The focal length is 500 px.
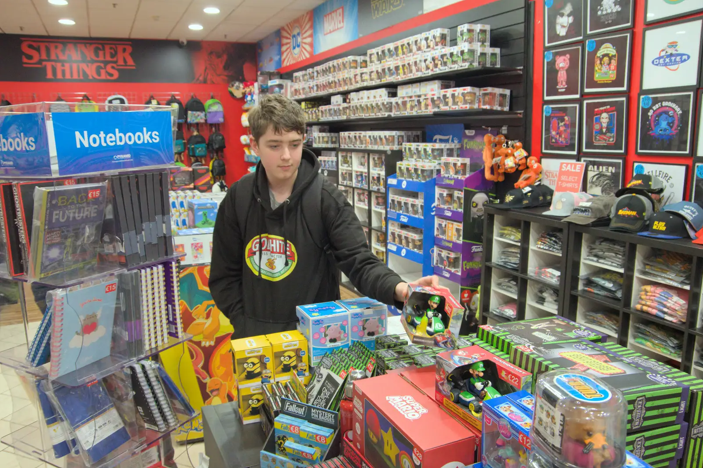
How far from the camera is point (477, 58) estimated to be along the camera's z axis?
3.98 m

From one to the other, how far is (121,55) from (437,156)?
7.33 metres

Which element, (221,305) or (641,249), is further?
(641,249)

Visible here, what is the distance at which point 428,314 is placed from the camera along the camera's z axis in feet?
4.80

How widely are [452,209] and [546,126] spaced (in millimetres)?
999

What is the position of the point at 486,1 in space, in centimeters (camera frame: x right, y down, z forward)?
(114, -197, 422)

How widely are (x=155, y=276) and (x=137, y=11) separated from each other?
666 centimetres

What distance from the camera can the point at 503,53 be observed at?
412 centimetres

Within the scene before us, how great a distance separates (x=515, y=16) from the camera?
3.94 meters

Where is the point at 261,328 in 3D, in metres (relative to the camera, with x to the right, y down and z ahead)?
(-0.38, 0.40, 2.11)

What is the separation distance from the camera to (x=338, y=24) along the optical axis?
7008 mm

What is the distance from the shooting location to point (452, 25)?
4691 millimetres

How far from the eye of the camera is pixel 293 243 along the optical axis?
2064 mm

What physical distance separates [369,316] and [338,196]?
57cm

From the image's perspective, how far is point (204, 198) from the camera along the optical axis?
4312 mm

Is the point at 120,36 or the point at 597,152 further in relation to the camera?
the point at 120,36

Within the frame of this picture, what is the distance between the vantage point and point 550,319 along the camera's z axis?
1.59m

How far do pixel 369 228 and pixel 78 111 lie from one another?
4232mm

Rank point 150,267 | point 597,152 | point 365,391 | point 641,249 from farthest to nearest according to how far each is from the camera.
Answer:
point 597,152, point 641,249, point 150,267, point 365,391

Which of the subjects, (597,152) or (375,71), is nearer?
(597,152)

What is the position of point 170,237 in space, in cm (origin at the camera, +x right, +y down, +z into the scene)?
(-74, 1, 202)

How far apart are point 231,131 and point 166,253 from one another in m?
8.67

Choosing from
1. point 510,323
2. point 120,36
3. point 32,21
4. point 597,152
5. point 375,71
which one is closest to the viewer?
point 510,323
